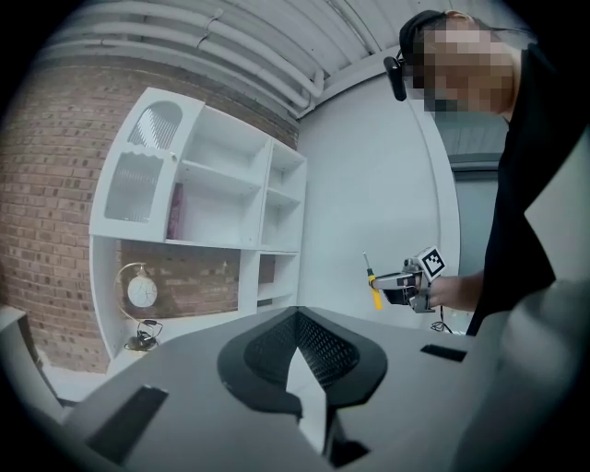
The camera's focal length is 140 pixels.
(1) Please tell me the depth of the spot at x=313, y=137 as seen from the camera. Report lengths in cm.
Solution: Around 115.6 cm.
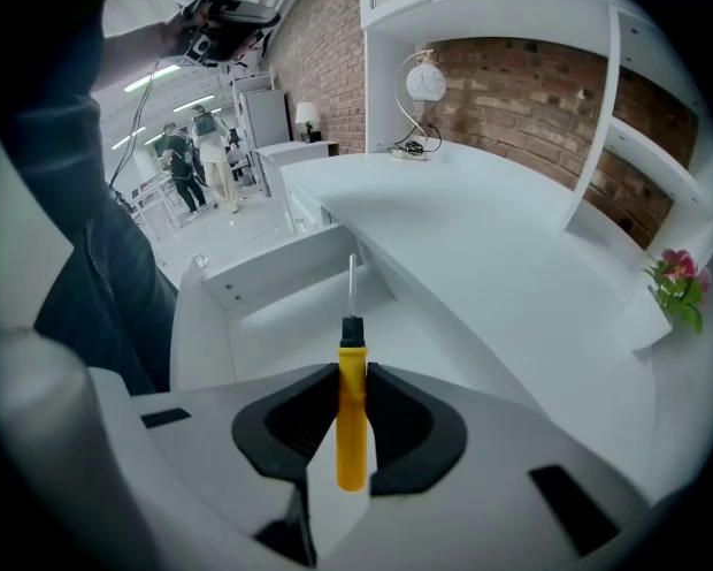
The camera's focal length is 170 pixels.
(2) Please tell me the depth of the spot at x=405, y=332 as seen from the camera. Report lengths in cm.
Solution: Around 26.3 cm.
